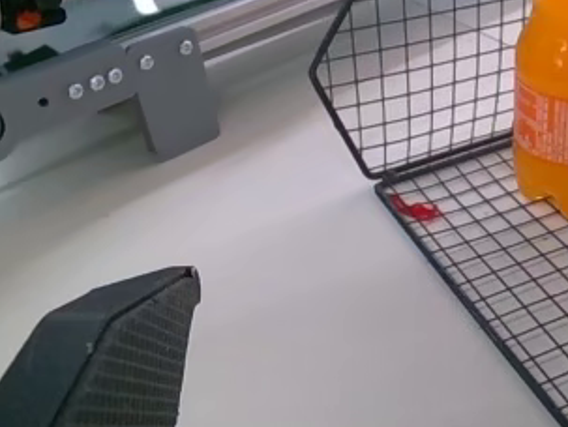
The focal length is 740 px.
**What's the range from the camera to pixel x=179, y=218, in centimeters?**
39.3 cm

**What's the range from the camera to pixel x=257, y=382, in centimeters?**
28.9 cm

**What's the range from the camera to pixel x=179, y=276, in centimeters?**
9.5 cm

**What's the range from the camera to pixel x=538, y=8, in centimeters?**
29.6 cm

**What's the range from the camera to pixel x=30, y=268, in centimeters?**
37.9 cm

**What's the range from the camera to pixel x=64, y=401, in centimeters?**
6.8 cm

